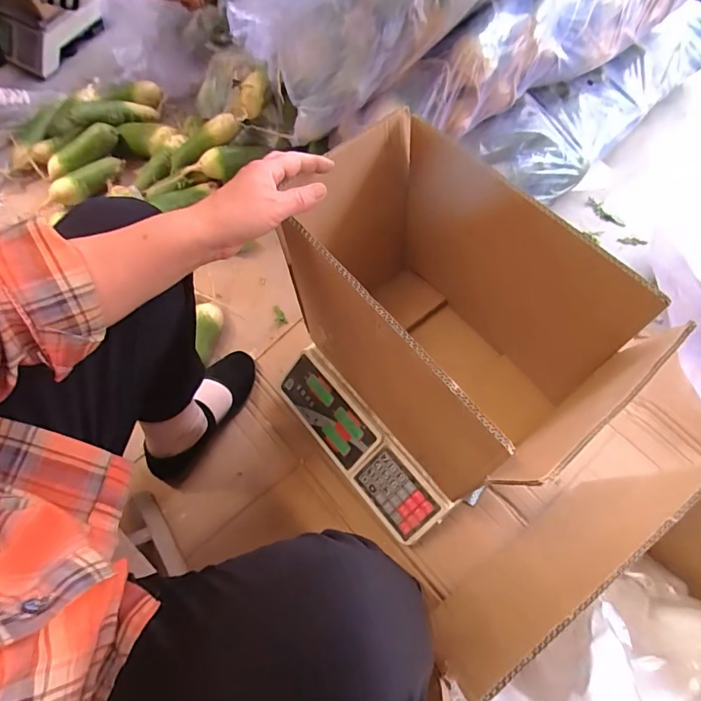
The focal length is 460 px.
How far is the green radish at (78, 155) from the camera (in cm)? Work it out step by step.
Edges: (47, 164), (117, 132)
Real size ≈ 16.7 cm
Size in pixels = √((117 - 47)² + (164 - 132)²) = 77 px
Distance = focal length × real size / size in pixels = 460 × 16.7 / 77 = 99.8 cm
